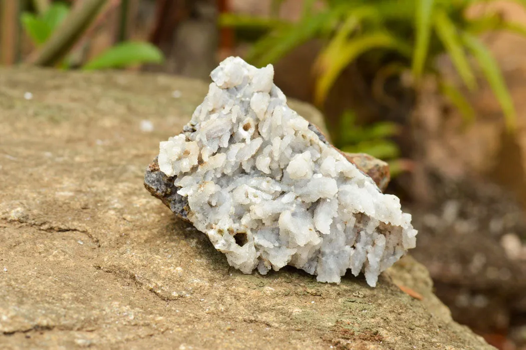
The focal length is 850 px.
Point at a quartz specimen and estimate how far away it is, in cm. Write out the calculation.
Position in the image: (275, 186)
Edge pixels: (185, 127), (395, 261)
Span in the image = sqrt((395 - 185)**2 + (261 - 127)**2) = 249 px
Actual span ~ 8.8 cm
Depth = focal length * actual span / span in the image = 850 * 8.8 / 249 = 30.0 cm
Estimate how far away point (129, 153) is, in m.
0.388
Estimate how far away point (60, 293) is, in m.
0.273
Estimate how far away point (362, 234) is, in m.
0.307
